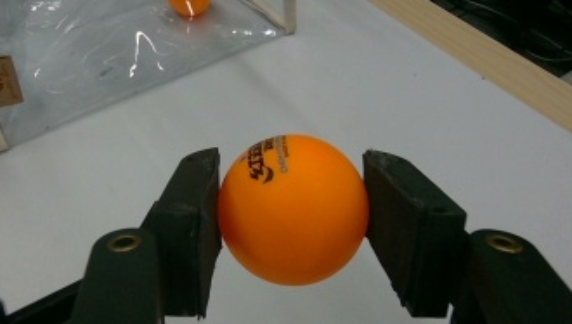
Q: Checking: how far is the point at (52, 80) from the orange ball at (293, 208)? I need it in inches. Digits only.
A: 10.4
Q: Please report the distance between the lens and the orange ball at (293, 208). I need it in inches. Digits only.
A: 3.2
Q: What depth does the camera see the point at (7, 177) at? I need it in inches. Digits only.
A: 8.5
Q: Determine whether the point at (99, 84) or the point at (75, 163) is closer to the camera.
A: point at (75, 163)
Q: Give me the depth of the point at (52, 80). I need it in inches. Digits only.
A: 10.5
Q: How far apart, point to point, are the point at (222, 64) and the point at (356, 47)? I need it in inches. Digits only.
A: 4.7
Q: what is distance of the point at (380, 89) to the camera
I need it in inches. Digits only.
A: 12.0
